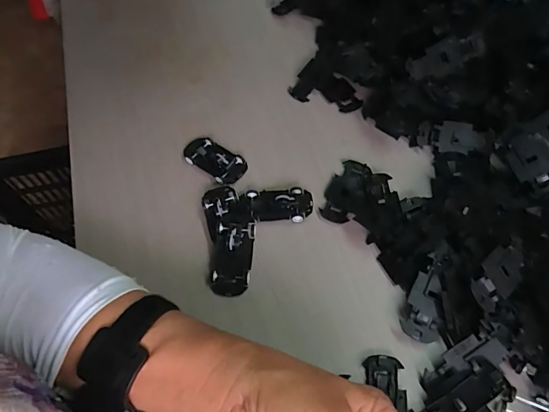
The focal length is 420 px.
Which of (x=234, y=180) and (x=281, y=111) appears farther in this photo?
(x=281, y=111)

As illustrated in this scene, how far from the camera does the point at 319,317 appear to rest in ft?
1.015

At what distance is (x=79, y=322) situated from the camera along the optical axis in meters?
0.251

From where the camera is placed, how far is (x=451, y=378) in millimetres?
268

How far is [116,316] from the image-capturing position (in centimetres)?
25.5

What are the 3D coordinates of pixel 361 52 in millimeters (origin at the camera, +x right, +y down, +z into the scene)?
(88, -155, 422)

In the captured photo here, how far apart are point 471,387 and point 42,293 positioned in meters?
0.276

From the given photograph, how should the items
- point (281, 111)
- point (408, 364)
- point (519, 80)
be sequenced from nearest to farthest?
point (408, 364) < point (519, 80) < point (281, 111)

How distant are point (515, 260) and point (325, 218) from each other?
0.141m

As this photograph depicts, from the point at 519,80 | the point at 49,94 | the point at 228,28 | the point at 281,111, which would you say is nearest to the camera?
the point at 519,80

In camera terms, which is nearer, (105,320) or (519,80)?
(105,320)

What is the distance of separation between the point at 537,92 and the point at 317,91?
19.0 cm

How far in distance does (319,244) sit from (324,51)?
22.3 cm

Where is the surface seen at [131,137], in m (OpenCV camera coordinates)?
(-0.137, -0.066, 0.404)

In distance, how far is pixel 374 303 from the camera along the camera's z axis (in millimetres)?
311

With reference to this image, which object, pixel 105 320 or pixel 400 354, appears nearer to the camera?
pixel 105 320

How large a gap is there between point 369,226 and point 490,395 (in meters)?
0.137

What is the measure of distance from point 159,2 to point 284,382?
18.86 inches

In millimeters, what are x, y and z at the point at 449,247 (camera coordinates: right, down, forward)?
(128, 30, 303)

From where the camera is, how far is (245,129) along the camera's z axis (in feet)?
1.338

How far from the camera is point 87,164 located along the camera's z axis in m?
0.388

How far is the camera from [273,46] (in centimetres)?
46.7

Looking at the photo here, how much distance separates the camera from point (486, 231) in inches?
11.63
